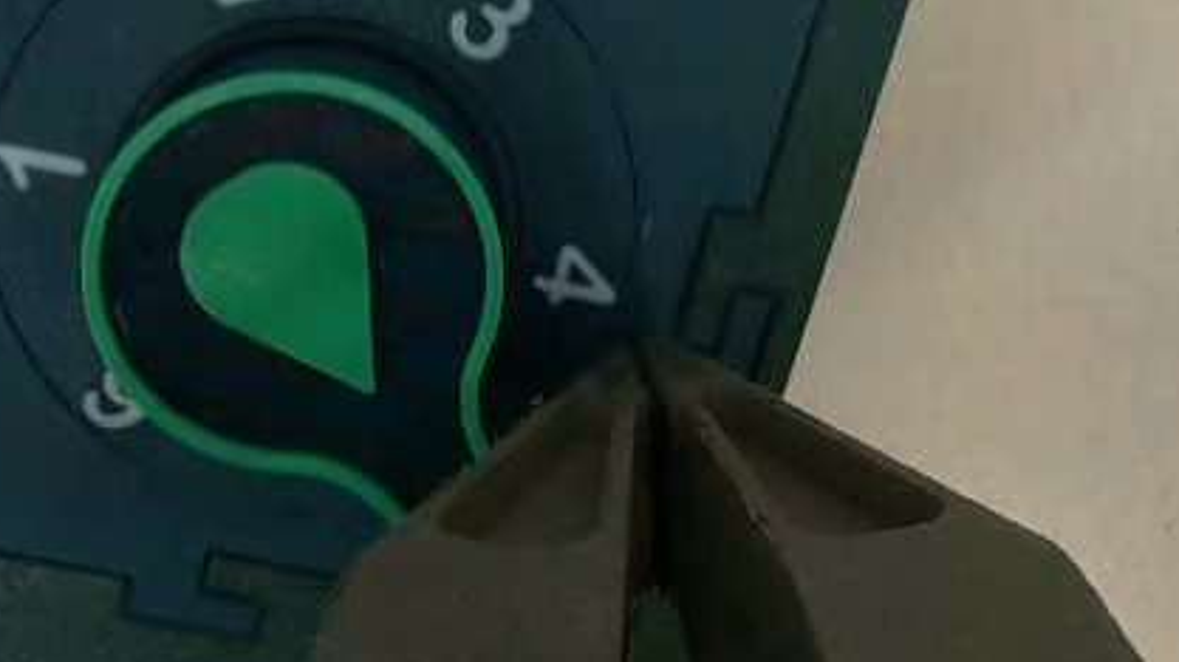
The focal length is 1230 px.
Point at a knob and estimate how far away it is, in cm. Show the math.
Position in the image: (286, 267)
Opposite edges: (82, 247), (503, 296)
Apparent size = sqrt((503 - 82)**2 + (296 - 247)**2) = 424 px
True size ~ 4.1 cm
Distance from the camera = focal length * true size / apparent size = 1230 * 4.1 / 424 = 11.9 cm
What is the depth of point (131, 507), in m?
0.148
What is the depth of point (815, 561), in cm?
8.4
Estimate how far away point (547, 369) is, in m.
0.149
